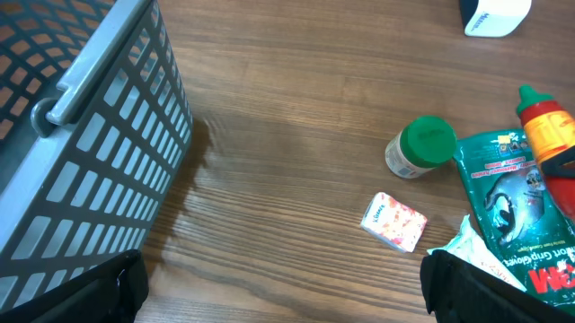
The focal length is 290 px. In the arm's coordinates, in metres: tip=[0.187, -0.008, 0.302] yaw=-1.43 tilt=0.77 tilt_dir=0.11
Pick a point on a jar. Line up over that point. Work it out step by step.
Jar: at (420, 149)
Where the gripper would land: (277, 259)
Offset right in the picture ~ 0.177 m
Offset up in the picture ~ 0.135 m
Picture right, in the arm's axes = (cos(yaw), sin(yaw)) = (cos(-1.43), sin(-1.43)) = (0.140, -0.990)
Picture up, in the arm's axes = (-sin(yaw), cos(yaw)) = (0.990, 0.140)
Move = offset right * picture right + offset up * picture up = 0.177 * (0.140, -0.990) + 0.135 * (0.990, 0.140) = (0.158, -0.156) m
New position = tip + move = (0.187, -0.008) + (0.158, -0.156) = (0.345, -0.164) m
Distance to move = sqrt(0.158**2 + (-0.156)**2) = 0.222 m
Lined up before moving (within 0.02 m)? 0.222 >= 0.02, so no
